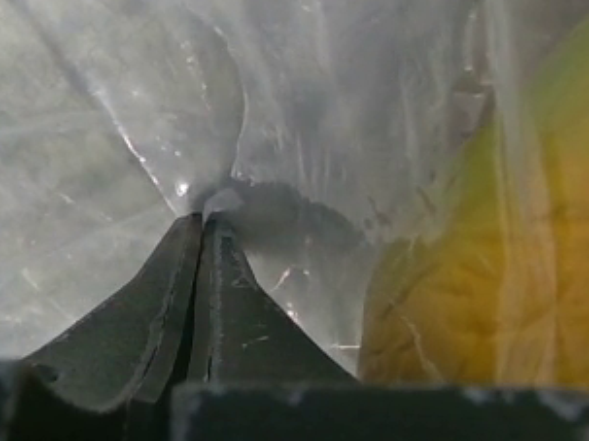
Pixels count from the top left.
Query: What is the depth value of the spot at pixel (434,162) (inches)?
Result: 5.3 in
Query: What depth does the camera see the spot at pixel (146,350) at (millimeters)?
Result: 84 mm
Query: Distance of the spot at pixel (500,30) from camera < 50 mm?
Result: No
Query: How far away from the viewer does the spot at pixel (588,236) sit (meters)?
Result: 0.096 m
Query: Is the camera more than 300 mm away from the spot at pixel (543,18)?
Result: No
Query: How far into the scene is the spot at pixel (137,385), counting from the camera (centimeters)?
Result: 7.2 cm
